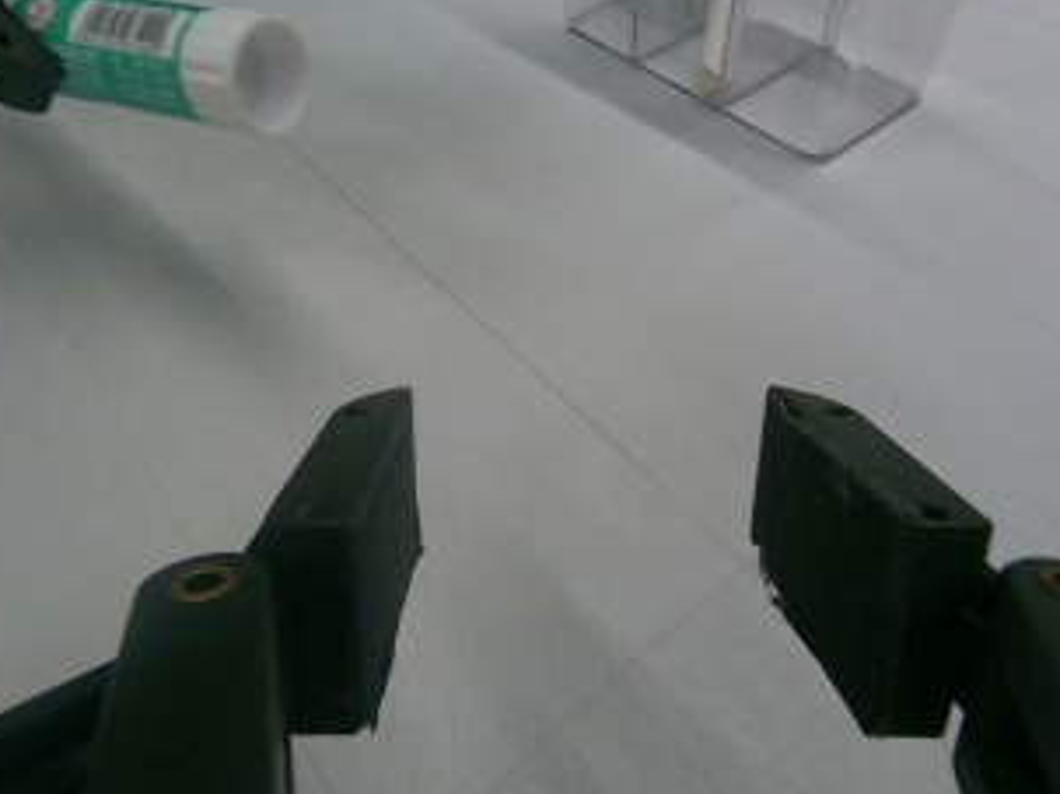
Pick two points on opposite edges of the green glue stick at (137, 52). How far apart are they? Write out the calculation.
True size ≈ 6.2 cm
Endpoints: (43, 37), (305, 80)
Size in the image = √((305 − 43)² + (80 − 37)²) = 266 px
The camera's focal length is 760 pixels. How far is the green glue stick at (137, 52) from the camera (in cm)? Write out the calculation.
Depth = focal length × true size / size in the image = 760 × 6.2 / 266 = 17.7 cm
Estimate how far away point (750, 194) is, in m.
0.23
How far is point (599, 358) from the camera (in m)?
0.20
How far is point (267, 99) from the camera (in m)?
0.17
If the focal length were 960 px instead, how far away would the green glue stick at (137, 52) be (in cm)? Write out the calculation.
Depth = focal length × true size / size in the image = 960 × 6.2 / 266 = 22.4 cm
